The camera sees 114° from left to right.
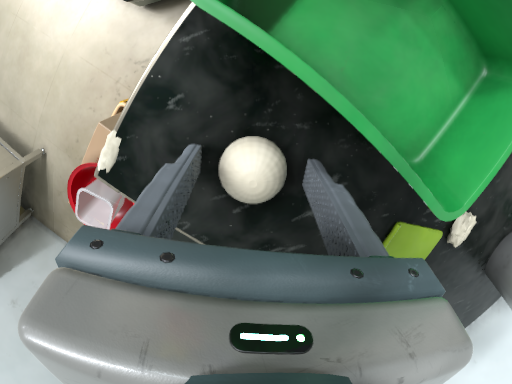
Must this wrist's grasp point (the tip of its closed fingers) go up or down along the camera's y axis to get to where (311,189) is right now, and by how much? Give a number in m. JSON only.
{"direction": "down", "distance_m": 0.020}

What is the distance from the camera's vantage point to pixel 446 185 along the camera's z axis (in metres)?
0.17

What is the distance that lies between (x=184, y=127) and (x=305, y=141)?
101 mm

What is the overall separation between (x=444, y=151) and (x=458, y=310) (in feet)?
1.28

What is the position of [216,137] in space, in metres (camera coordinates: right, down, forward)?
(-0.032, -0.045, 0.207)

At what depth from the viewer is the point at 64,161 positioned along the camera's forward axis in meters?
1.14

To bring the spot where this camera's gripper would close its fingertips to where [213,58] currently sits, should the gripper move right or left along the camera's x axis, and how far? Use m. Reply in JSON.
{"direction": "left", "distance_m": 0.030}

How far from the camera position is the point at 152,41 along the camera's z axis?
35.67 inches

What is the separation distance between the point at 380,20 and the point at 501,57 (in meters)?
0.13

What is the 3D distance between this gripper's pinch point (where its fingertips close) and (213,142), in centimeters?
3.8

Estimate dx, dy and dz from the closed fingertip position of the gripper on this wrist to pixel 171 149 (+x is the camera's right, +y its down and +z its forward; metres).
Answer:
(-0.070, -0.015, 0.004)

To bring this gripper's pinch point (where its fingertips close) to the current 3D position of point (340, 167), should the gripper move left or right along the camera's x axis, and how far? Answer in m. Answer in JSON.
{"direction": "right", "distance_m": 0.077}

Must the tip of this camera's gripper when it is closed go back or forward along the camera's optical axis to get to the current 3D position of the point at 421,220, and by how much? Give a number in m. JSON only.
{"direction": "forward", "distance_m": 0.044}

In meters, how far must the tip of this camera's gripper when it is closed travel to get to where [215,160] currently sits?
0.03

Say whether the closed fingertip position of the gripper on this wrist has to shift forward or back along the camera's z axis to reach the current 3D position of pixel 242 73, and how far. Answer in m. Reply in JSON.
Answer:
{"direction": "back", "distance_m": 0.023}

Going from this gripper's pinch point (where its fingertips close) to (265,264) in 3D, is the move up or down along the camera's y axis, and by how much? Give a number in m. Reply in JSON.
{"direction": "down", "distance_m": 0.043}

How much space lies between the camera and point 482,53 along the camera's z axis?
15.7cm

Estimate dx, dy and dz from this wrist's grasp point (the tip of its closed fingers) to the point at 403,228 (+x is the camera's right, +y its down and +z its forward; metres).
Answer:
(0.165, 0.062, 0.045)

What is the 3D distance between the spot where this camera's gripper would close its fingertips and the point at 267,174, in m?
0.03

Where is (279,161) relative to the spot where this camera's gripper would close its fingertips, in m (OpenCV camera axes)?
(0.019, 0.000, -0.022)
